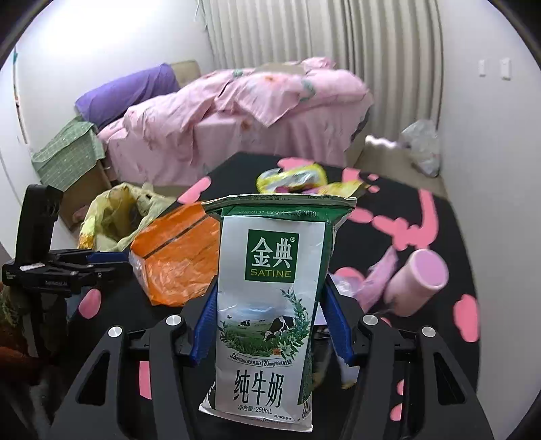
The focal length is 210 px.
Question: the depth at the green-and-white milk carton?
Answer: 9 centimeters

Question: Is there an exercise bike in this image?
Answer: nope

Question: How far away from the viewer does the point at (x=325, y=359) sit?
Answer: 15 centimeters

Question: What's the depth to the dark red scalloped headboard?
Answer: I can't tell, because I don't see any dark red scalloped headboard.

